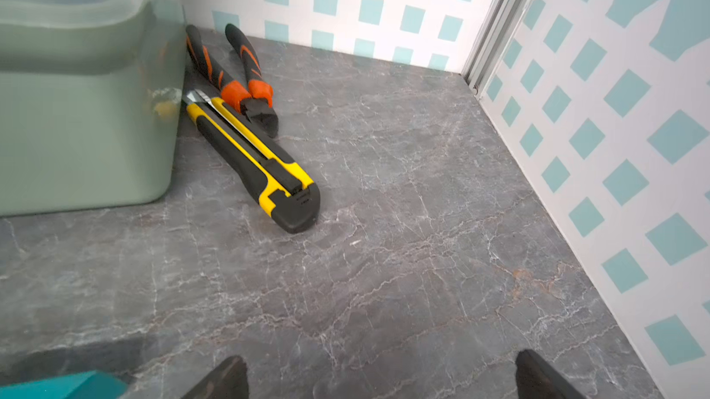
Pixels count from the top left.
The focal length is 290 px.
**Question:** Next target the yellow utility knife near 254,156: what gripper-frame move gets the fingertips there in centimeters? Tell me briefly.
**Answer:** About 9.2 centimeters left, 2.9 centimeters up and 14.1 centimeters forward.

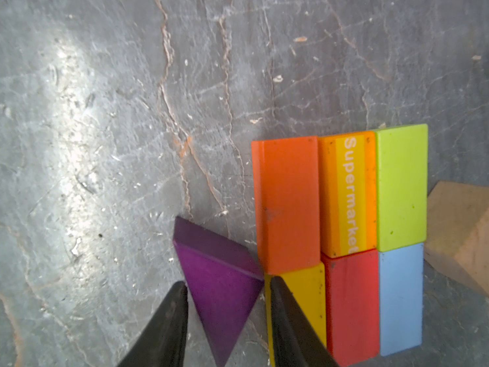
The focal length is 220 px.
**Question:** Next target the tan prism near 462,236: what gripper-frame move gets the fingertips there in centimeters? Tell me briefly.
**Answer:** About 11.7 centimeters right, 1.3 centimeters up and 2.4 centimeters forward.

